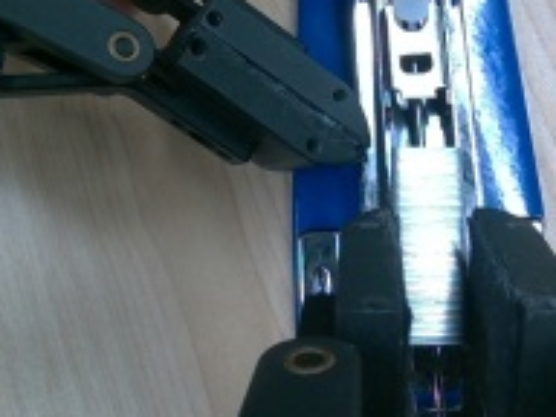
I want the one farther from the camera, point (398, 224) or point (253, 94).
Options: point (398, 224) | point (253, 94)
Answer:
point (253, 94)
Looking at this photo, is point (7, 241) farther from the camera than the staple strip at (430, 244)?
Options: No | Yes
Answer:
Yes
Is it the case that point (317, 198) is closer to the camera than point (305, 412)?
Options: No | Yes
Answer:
No
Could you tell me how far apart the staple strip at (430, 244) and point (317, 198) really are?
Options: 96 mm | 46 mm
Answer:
46 mm
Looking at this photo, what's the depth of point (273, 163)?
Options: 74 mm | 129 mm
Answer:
129 mm
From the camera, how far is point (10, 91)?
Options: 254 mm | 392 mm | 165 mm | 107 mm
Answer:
107 mm
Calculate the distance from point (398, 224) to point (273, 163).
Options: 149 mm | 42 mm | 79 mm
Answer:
42 mm
